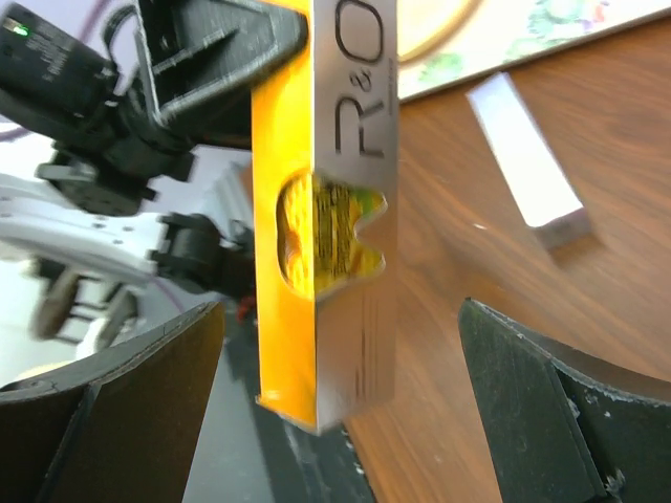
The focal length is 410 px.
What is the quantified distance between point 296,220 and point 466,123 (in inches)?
13.73

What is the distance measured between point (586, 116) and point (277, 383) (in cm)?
35.2

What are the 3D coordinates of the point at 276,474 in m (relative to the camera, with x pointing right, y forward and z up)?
(-0.071, 0.432, -0.228)

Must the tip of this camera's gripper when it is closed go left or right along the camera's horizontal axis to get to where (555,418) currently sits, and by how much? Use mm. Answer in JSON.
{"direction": "right", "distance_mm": 44}

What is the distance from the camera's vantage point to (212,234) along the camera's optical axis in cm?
50.9

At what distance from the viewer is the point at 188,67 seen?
0.19 meters

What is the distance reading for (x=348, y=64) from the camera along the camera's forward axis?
0.16 meters

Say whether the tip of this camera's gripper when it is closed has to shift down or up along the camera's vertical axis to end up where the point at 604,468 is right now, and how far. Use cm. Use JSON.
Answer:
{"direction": "down", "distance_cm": 1.7}

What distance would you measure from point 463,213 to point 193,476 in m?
0.47

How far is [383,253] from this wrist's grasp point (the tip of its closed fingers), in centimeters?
4.0

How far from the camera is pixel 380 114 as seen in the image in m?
0.17

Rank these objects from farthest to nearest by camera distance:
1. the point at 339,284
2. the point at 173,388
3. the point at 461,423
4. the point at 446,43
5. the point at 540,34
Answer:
the point at 446,43 → the point at 540,34 → the point at 461,423 → the point at 339,284 → the point at 173,388

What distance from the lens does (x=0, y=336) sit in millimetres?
1920

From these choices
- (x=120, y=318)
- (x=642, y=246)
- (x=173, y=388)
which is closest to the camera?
(x=173, y=388)

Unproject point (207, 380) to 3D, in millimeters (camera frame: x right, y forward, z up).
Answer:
(-44, 131, -39)

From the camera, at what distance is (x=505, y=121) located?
0.36 m

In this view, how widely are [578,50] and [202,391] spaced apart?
445 mm

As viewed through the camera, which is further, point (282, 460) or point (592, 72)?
point (282, 460)

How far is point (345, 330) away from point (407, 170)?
1.138 ft

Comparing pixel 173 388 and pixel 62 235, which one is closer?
pixel 173 388

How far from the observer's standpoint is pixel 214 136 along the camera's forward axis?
0.21 m

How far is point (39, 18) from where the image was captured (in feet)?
0.76

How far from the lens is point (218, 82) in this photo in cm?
17.9

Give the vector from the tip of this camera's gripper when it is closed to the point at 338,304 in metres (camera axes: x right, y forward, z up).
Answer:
(-0.001, 0.017, -0.001)

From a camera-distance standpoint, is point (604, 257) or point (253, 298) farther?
point (253, 298)

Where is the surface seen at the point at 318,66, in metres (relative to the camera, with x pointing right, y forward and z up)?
(-0.010, 0.154, 0.072)

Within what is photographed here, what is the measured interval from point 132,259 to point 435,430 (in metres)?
0.37
